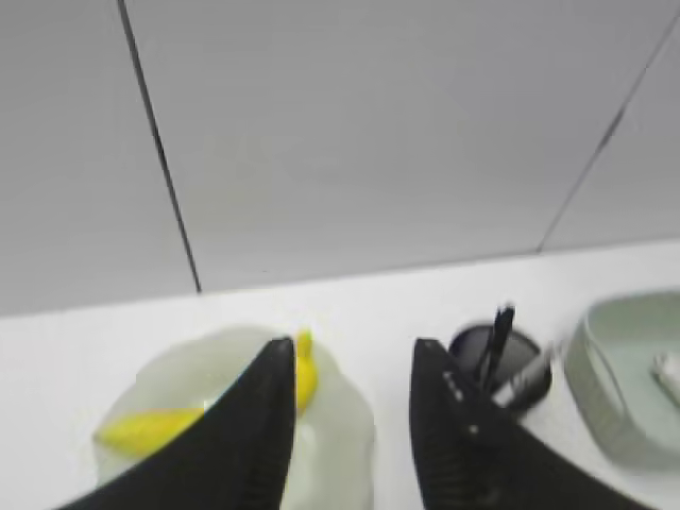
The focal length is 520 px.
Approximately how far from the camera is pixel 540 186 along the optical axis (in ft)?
1.72

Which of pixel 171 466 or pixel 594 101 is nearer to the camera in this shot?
pixel 171 466

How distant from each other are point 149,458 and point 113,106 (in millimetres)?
346

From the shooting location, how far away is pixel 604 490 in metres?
0.07

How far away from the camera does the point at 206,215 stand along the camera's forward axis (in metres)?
0.47

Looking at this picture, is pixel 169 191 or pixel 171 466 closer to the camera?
pixel 171 466

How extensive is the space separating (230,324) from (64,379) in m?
0.16

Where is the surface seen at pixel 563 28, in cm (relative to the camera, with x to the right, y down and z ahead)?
(16.3, -15.1, 38.5)

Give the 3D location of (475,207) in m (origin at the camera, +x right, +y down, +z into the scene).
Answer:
(0.138, -0.028, 0.533)

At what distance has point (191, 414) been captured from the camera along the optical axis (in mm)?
437

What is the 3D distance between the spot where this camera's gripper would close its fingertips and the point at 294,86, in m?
0.30

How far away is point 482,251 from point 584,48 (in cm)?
25.4

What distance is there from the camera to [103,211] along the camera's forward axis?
17.59 inches

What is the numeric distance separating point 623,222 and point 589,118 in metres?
0.20

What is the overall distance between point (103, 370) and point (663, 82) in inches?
22.16

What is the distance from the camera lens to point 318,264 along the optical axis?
56.0 centimetres

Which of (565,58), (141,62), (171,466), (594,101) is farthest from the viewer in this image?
(594,101)

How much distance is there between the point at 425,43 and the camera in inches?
14.68

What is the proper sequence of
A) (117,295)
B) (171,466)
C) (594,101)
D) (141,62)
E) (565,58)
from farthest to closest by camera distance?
(117,295), (594,101), (565,58), (141,62), (171,466)

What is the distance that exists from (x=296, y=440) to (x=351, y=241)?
0.20 m

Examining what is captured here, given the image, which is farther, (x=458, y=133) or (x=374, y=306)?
(x=374, y=306)

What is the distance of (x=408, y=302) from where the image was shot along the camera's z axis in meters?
0.56

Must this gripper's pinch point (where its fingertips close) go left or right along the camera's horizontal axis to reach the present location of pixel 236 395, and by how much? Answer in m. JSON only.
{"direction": "left", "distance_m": 0.021}

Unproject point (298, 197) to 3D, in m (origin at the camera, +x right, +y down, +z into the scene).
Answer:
(-0.038, -0.035, 0.473)

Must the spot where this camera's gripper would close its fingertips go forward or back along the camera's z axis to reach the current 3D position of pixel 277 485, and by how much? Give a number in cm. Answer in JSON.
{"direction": "back", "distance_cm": 2.0}

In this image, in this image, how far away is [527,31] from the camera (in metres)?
0.38

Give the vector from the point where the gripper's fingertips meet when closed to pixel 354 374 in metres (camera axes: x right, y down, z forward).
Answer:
(0.011, 0.100, 0.389)
